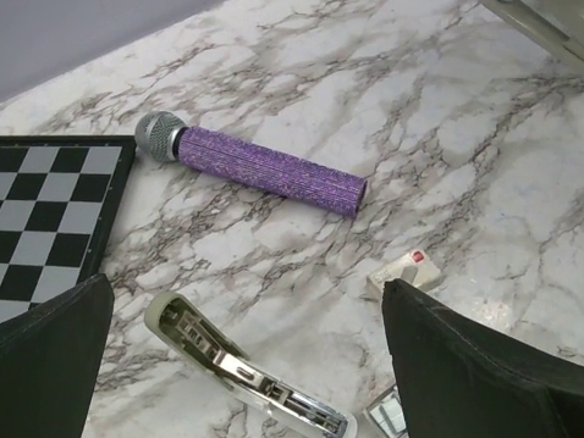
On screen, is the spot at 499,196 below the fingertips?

No.

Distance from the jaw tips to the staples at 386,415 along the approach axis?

37mm.

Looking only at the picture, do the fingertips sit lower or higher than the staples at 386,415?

Higher.

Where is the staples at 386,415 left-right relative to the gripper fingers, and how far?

Right 94mm.

